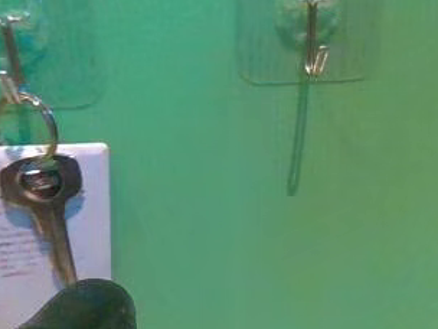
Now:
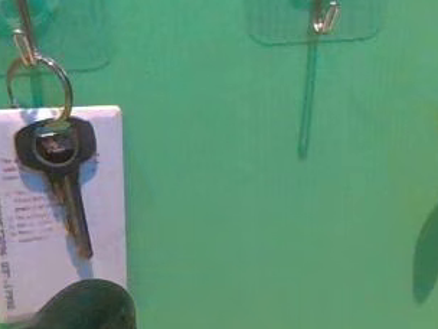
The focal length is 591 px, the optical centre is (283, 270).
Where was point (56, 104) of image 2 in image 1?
[42, 142]
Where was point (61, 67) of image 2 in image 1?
[47, 106]
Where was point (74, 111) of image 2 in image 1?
[60, 149]
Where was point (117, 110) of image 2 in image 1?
[104, 147]
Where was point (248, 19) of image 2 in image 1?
[238, 60]
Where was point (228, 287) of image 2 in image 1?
[215, 323]
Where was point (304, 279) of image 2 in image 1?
[293, 316]
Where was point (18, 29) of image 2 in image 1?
[3, 70]
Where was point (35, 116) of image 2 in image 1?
[20, 153]
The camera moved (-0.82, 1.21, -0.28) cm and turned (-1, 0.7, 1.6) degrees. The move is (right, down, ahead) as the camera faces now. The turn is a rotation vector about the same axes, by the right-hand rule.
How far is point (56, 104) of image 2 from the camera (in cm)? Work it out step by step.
In image 1: (42, 142)
Lens distortion: small
With the camera's turn undone = (42, 142) rotated by (1, -0.7, -1.6) degrees = (29, 137)
Parallax in y = 137 - 104 = 33 px
Pixels from centre = 137 - 270 = -133 px
Depth = (focal length * move down - pixels from centre * move ahead) / parallax = (591 * 1.21 - (-133) * (-0.28)) / 33 = (715.11 - 37.24) / 33 = 677.87 / 33 = 20.5 cm
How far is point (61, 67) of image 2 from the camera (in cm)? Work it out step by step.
In image 1: (47, 106)
Lens distortion: small
With the camera's turn undone = (47, 106) rotated by (1, -0.7, -1.6) degrees = (33, 101)
Parallax in y = 101 - 67 = 34 px
Pixels from centre = 101 - 270 = -169 px
Depth = (focal length * move down - pixels from centre * move ahead) / parallax = (591 * 1.21 - (-169) * (-0.28)) / 34 = (715.11 - 47.32) / 34 = 667.79 / 34 = 19.6 cm
